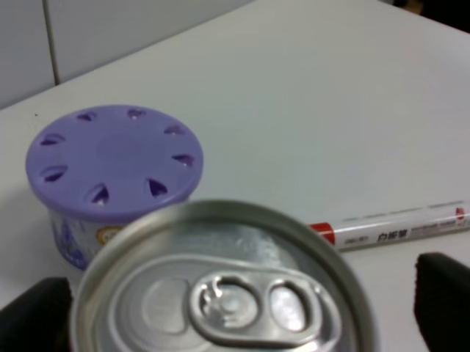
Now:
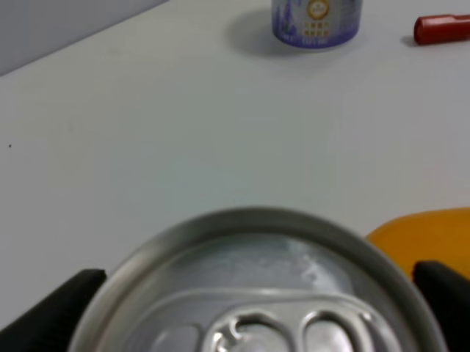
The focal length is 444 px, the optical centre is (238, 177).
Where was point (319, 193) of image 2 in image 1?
out of view
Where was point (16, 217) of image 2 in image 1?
out of view
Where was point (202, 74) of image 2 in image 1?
out of view
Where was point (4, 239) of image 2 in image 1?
out of view
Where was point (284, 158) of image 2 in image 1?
out of view
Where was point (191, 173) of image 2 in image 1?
out of view
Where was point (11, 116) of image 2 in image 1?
out of view
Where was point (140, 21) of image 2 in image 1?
out of view
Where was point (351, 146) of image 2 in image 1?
out of view
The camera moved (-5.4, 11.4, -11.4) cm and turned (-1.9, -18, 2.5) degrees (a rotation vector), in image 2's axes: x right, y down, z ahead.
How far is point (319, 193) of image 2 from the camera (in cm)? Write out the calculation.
In image 1: out of view, so can't triangulate
Depth ~ 26.2 cm
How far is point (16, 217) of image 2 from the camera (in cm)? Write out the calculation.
In image 1: out of view, so can't triangulate
Depth ~ 25.8 cm
